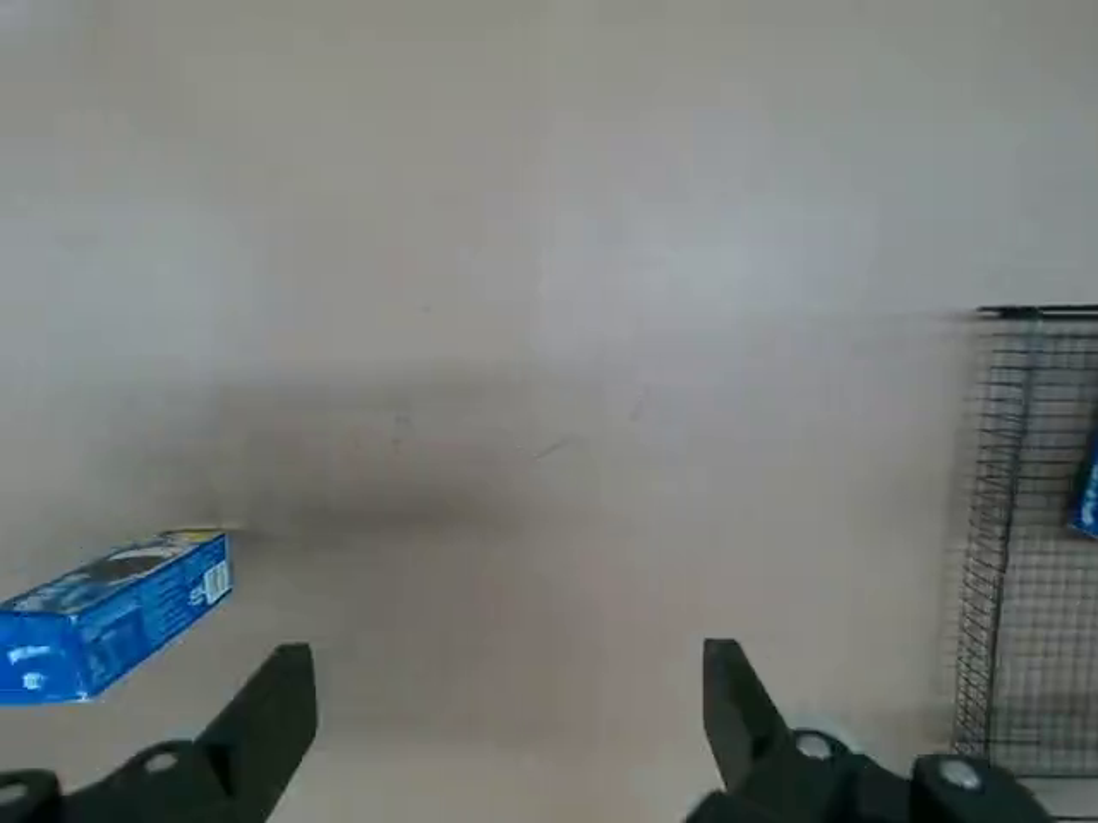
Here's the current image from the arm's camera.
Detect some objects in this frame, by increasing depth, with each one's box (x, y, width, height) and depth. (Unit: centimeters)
blue cardboard box: [0, 530, 233, 175]; 38.1 cm
black wire basket: [952, 305, 146, 473]; 55.4 cm

